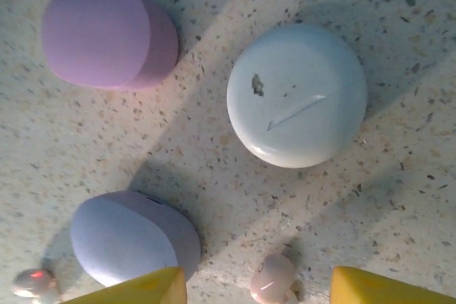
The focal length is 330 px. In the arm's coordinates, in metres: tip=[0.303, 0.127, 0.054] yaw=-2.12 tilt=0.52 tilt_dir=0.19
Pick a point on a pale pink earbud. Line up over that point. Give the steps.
Pale pink earbud: at (273, 283)
Spot straight below the gripper: (296, 237)
Gap right in the picture: about -0.006 m
Gap up in the picture: about -0.017 m
Picture right, in the arm's axes = (cos(yaw), sin(yaw)) = (cos(-2.12), sin(-2.12)) = (-0.522, -0.853)
Picture up, in the arm's axes = (-sin(yaw), cos(yaw)) = (0.853, -0.522)
Move = gap right * picture right + gap up * picture up = -0.006 * (-0.522, -0.853) + (-0.017) * (0.853, -0.522) = (-0.011, 0.014) m
Goal = tip + move = (0.303, 0.127) + (-0.011, 0.014) = (0.292, 0.141) m
Length of the move = sqrt((-0.011)^2 + 0.014^2) = 0.018 m
Already lined up (within 0.02 m)? 0.018 < 0.02, so yes
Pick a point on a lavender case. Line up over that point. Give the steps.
Lavender case: at (132, 237)
Spot straight below the gripper: (296, 237)
Gap right in the picture: about -0.062 m
Gap up in the picture: about 0.001 m
Picture right, in the arm's axes = (cos(yaw), sin(yaw)) = (cos(-2.12), sin(-2.12)) = (-0.522, -0.853)
Picture up, in the arm's axes = (-sin(yaw), cos(yaw)) = (0.853, -0.522)
Move = gap right * picture right + gap up * picture up = -0.062 * (-0.522, -0.853) + 0.001 * (0.853, -0.522) = (0.033, 0.052) m
Goal = tip + move = (0.303, 0.127) + (0.033, 0.052) = (0.336, 0.179) m
Length of the move = sqrt(0.033^2 + 0.052^2) = 0.062 m
Already lined up (within 0.02 m)? 0.062 >= 0.02, so no
